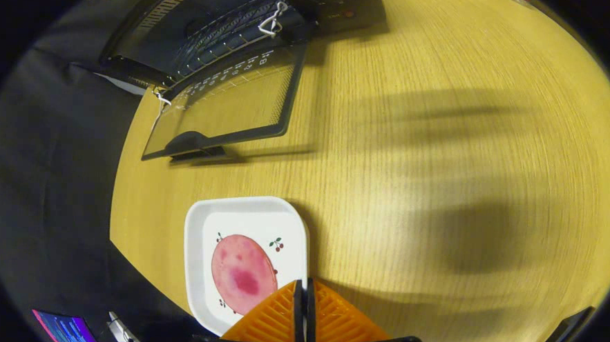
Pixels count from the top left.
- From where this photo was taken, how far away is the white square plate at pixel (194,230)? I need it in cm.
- 19.6 cm
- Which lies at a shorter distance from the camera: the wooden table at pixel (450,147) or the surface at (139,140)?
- The wooden table at pixel (450,147)
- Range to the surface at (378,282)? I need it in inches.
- 4.9 in
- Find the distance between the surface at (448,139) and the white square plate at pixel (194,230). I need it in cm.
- 23.8 cm
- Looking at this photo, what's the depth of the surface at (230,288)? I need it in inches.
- 6.6 in
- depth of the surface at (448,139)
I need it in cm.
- 12.5 cm
